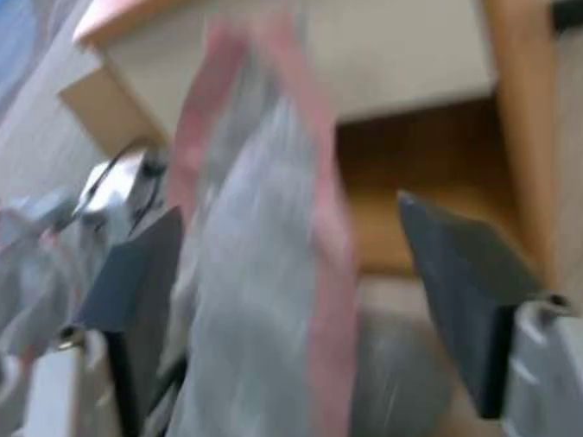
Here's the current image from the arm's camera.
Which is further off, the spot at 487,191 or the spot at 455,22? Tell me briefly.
The spot at 487,191 is more distant.
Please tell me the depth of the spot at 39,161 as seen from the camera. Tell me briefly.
Around 165.3 centimeters.
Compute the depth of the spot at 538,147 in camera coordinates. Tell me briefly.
Approximately 40.5 centimeters.
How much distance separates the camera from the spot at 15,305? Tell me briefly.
Approximately 92.6 centimeters.
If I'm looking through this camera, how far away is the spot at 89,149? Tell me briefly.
Approximately 140.9 centimeters.
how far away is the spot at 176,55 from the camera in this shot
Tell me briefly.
Roughly 42.5 centimeters from the viewpoint.
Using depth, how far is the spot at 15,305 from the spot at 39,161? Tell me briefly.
The distance is about 89.6 centimeters.
